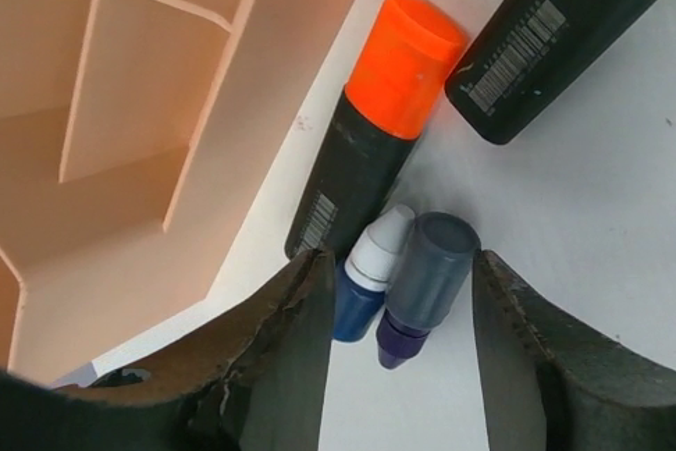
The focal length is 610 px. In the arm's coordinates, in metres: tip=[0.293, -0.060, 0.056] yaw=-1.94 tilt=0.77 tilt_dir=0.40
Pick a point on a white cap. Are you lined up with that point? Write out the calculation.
White cap: pixel (367, 273)
Spot straight below the gripper: (452, 230)
Error right in the image ~ -0.026 m
Error up in the image ~ -0.019 m
Image right, in the arm's axes = (cos(yaw), sin(yaw)) = (cos(-1.94), sin(-1.94)) = (-0.361, -0.933)
Image up, in the arm's axes = (-sin(yaw), cos(yaw)) = (0.933, -0.361)
Move = error right * image right + error up * image up = -0.026 * (-0.361, -0.933) + (-0.019) * (0.933, -0.361) = (-0.008, 0.031) m
Target = tip + move = (0.293, -0.060) + (-0.008, 0.031) = (0.285, -0.029) m
Length of the move = sqrt((-0.008)**2 + 0.031**2) = 0.032 m
Lined up (within 0.02 m)? 0.032 >= 0.02, so no
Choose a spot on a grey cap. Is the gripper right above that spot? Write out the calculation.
Grey cap: pixel (423, 280)
Spot straight below the gripper: (452, 230)
Error right in the image ~ -0.004 m
Error up in the image ~ -0.014 m
Image right, in the arm's axes = (cos(yaw), sin(yaw)) = (cos(-1.94), sin(-1.94)) = (-0.361, -0.933)
Image up, in the arm's axes = (-sin(yaw), cos(yaw)) = (0.933, -0.361)
Move = error right * image right + error up * image up = -0.004 * (-0.361, -0.933) + (-0.014) * (0.933, -0.361) = (-0.012, 0.009) m
Target = tip + move = (0.293, -0.060) + (-0.012, 0.009) = (0.281, -0.051) m
Length of the move = sqrt((-0.012)**2 + 0.009**2) = 0.015 m
Lined up (within 0.02 m)? 0.015 < 0.02, so yes
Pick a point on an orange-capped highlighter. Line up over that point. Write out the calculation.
Orange-capped highlighter: pixel (374, 127)
Spot straight below the gripper: (452, 230)
Error right in the image ~ -0.023 m
Error up in the image ~ 0.027 m
Image right, in the arm's axes = (cos(yaw), sin(yaw)) = (cos(-1.94), sin(-1.94)) = (-0.361, -0.933)
Image up, in the arm's axes = (-sin(yaw), cos(yaw)) = (0.933, -0.361)
Move = error right * image right + error up * image up = -0.023 * (-0.361, -0.933) + 0.027 * (0.933, -0.361) = (0.033, 0.012) m
Target = tip + move = (0.293, -0.060) + (0.033, 0.012) = (0.326, -0.048) m
Length of the move = sqrt(0.033**2 + 0.012**2) = 0.035 m
Lined up already (within 0.02 m)? 0.035 >= 0.02, so no
